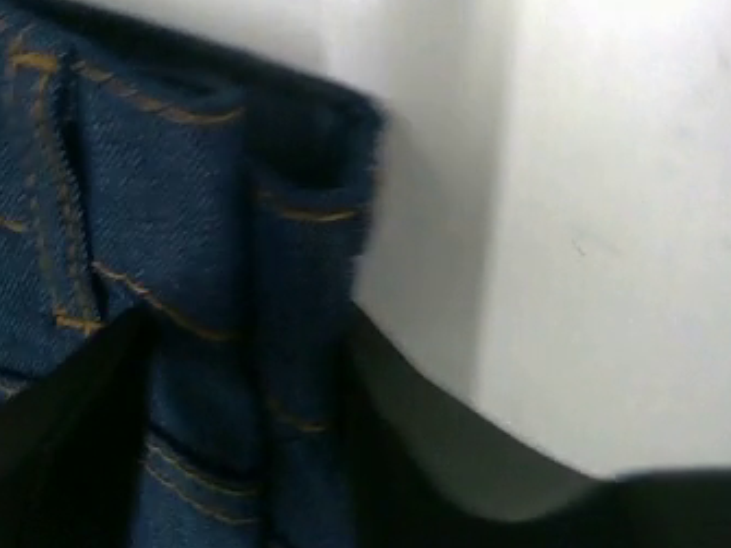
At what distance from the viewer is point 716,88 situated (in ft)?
0.377

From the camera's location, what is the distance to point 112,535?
12.6 centimetres

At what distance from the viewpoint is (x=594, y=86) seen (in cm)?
11.9

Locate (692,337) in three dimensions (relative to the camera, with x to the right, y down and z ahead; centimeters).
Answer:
(4.9, 0.9, 13.5)

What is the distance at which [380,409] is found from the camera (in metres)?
0.107

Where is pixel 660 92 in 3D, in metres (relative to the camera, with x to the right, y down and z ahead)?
(0.039, -0.024, 0.117)

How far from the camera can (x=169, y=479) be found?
14.7 centimetres

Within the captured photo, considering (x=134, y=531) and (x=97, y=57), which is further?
(x=134, y=531)

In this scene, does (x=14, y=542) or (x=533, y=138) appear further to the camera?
(x=533, y=138)

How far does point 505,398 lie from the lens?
5.92 inches

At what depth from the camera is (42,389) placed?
103 mm

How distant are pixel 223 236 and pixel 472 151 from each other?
1.52 inches

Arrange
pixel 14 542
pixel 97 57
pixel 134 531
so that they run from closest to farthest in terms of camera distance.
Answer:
pixel 14 542, pixel 97 57, pixel 134 531

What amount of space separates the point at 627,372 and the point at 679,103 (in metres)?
0.045

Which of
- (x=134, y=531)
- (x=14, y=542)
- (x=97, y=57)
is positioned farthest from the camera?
(x=134, y=531)

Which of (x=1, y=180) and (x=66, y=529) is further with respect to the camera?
(x=1, y=180)

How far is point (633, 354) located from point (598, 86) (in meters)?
0.044

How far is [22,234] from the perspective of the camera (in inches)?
5.22

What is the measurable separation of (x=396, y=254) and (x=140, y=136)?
0.150 feet

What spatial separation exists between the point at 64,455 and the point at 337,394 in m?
0.045

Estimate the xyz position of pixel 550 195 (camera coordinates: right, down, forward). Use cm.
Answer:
(2.7, -1.2, 12.9)

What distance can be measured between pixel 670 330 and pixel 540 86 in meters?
0.043

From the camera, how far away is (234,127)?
117 millimetres
